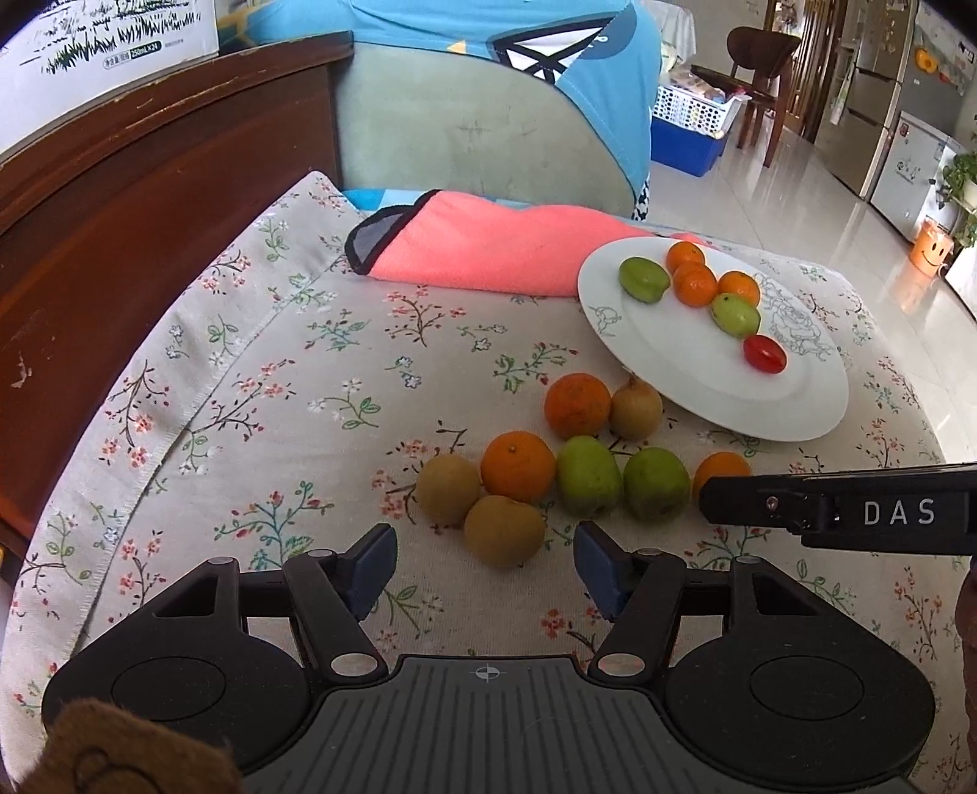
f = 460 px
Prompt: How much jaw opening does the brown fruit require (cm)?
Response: 3.1 cm

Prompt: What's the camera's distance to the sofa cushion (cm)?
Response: 38.9 cm

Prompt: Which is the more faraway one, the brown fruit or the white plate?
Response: The white plate

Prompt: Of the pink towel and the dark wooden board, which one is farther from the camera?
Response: The pink towel

